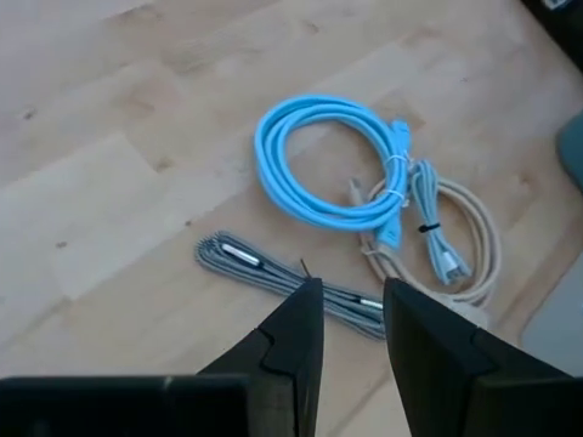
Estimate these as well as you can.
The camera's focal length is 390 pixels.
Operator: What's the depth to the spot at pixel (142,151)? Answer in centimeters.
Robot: About 31.3 cm from the camera.
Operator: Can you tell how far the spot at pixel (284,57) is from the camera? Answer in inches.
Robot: Roughly 15.0 in.
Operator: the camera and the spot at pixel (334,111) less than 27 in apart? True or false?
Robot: true
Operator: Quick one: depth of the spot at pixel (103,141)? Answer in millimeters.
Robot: It's about 308 mm away.
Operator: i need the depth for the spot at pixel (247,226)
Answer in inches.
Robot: 12.5 in from the camera.
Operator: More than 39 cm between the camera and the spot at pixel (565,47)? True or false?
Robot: true
